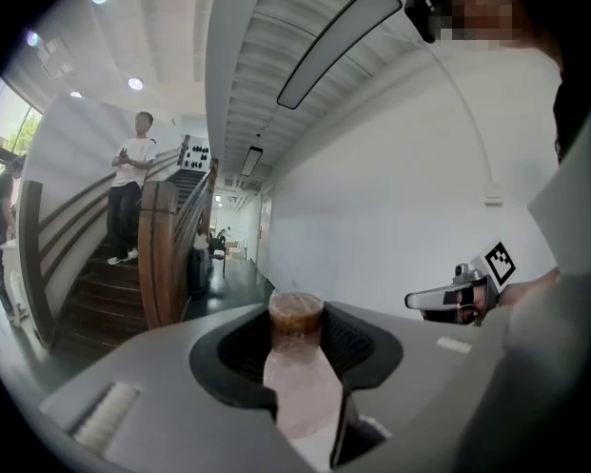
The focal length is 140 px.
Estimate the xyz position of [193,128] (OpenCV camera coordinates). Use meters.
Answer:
(-4.090, -4.305, 4.175)

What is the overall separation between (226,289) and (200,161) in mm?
5975

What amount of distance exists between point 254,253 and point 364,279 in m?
3.68

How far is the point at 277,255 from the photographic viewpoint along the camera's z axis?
8.131ft

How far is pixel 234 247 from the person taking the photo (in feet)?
16.87

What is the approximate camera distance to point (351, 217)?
1.09m

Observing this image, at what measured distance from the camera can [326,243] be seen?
134.5 cm

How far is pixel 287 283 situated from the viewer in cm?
202.7

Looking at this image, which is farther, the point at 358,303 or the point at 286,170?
the point at 286,170

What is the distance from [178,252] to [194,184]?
331.9 cm

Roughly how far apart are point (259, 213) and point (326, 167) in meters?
2.92

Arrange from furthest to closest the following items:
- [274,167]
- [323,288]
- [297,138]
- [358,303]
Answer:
[274,167] > [297,138] > [323,288] > [358,303]

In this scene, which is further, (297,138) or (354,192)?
(297,138)

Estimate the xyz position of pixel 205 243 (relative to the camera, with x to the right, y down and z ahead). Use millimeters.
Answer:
(-1406, 109, 2017)

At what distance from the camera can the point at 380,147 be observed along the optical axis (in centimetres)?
85.1

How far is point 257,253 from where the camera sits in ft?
12.69

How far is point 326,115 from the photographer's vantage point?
4.669 feet

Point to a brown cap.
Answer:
(296,323)
